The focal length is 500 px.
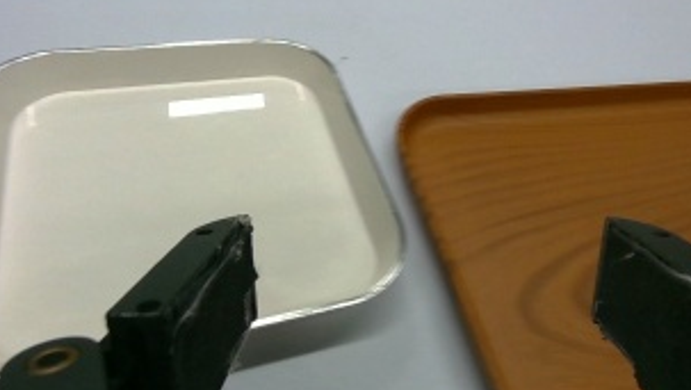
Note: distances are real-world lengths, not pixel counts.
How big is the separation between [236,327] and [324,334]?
8.9cm

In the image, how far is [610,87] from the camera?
276 millimetres

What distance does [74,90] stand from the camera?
9.17 inches

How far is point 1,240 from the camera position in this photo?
18.2 cm

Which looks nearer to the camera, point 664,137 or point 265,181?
point 265,181

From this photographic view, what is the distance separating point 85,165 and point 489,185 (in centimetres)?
17.2

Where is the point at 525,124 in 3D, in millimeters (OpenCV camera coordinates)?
(96, -38, 259)

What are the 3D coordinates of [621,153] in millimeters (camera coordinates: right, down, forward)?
(147, -22, 253)

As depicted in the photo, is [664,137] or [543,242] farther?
[664,137]

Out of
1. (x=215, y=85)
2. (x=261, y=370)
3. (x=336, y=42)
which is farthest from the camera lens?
(x=336, y=42)

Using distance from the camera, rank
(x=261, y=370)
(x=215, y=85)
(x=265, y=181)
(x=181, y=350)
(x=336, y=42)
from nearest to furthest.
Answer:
1. (x=181, y=350)
2. (x=261, y=370)
3. (x=265, y=181)
4. (x=215, y=85)
5. (x=336, y=42)

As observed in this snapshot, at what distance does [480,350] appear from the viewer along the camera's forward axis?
17.0 cm

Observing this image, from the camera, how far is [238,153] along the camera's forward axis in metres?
0.222

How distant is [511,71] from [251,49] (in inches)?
5.91

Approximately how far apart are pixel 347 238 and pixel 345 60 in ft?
0.381

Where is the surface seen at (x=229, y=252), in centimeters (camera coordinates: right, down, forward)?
(-2.0, 1.0, 8.8)

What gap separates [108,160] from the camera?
8.28 inches

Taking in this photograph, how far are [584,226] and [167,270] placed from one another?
19.5 cm

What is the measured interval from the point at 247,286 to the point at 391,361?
9.2cm

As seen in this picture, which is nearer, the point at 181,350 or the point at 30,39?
the point at 181,350

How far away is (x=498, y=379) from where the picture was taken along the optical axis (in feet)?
0.538

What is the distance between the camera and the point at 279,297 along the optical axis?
18.0 centimetres

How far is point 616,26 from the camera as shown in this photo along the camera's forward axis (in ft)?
1.129
